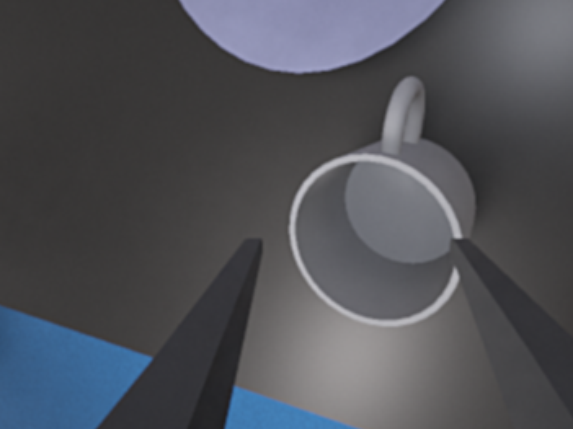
> Does the end effector have to travel left to line up with the mug seen at column 386, row 221? Write 1 for yes and 0 for no.
0
> Fingertips to the spot at pixel column 453, row 132, what's the distance? Reply in plain English.
Approximately 11.3 centimetres.
> What is the forward (approach-axis) distance from the jaw tips to the mug seen at column 386, row 221? Reply in plain English.
It's 9.0 centimetres.
